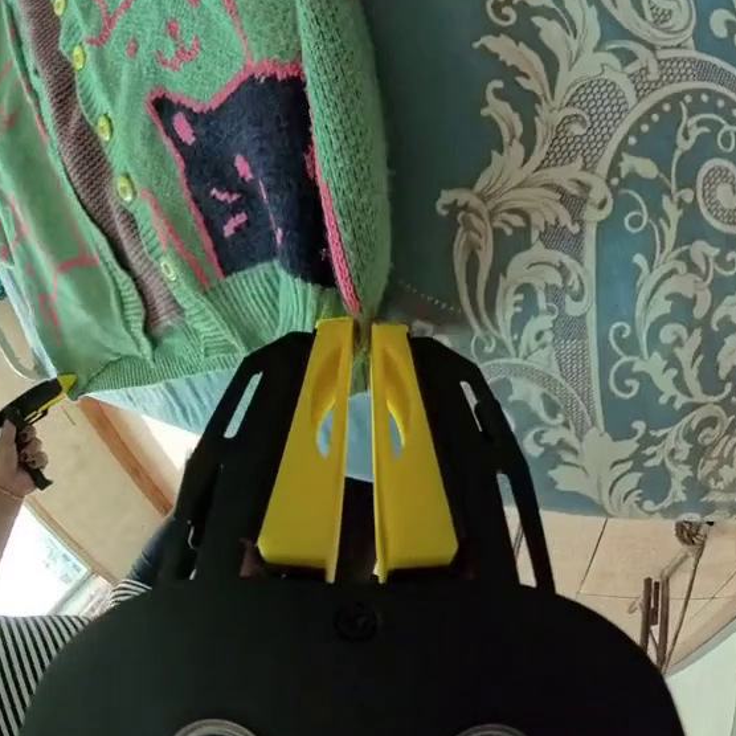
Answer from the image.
Say how much deeper pixel (236, 244) sits than pixel (531, 212). Answer in centimetres. Format: JSON
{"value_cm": 6.0}
Pixel (219, 56) vs pixel (608, 154): is the first one farther from the camera? Format: JSON
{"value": true}
Please determine whether pixel (396, 1) is closer to the camera than pixel (571, 381). Format: JSON
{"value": true}
camera to pixel (62, 440) distance pls
Answer in centimetres. Format: JSON
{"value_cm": 277.0}
